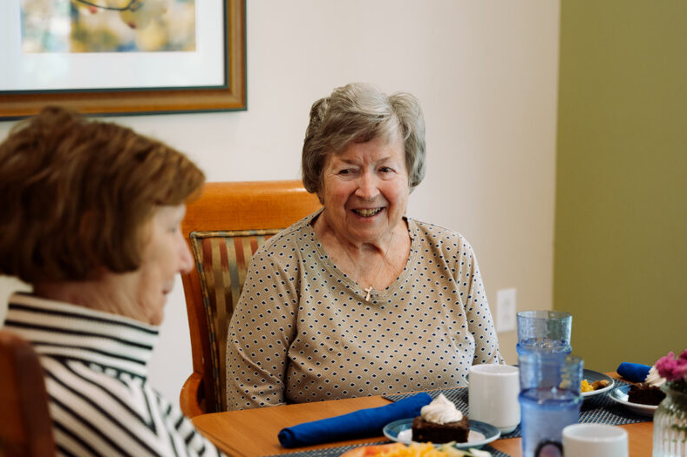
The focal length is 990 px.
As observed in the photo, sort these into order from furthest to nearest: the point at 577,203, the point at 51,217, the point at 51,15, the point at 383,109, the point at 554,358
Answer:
the point at 577,203
the point at 51,15
the point at 383,109
the point at 554,358
the point at 51,217

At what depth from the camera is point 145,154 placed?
3.60 feet

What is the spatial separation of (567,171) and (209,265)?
172cm

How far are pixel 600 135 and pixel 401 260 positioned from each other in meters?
1.48

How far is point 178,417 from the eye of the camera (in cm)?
112

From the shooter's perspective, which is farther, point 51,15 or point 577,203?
point 577,203

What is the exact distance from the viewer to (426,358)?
6.60 ft

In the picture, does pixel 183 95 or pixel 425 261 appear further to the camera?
pixel 183 95

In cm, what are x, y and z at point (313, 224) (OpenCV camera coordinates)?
(-7, -1, 215)

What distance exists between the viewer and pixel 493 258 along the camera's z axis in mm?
3437

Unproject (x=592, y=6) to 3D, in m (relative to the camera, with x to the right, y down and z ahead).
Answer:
(0.84, -0.75, 3.35)

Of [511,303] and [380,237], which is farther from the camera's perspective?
[511,303]

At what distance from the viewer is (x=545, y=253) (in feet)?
11.7

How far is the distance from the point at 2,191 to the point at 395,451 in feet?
2.02

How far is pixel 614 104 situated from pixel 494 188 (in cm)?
48

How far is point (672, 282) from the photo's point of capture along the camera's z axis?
311 cm

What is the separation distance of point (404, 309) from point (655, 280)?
1.42 m

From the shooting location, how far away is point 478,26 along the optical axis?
10.8ft

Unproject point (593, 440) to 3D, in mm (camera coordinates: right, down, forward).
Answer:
(313, 266, 1245)

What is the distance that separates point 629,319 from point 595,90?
78 centimetres

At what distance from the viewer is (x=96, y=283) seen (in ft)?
3.64

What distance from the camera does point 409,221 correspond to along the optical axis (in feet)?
7.28

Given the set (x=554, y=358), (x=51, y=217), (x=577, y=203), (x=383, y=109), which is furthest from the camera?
(x=577, y=203)
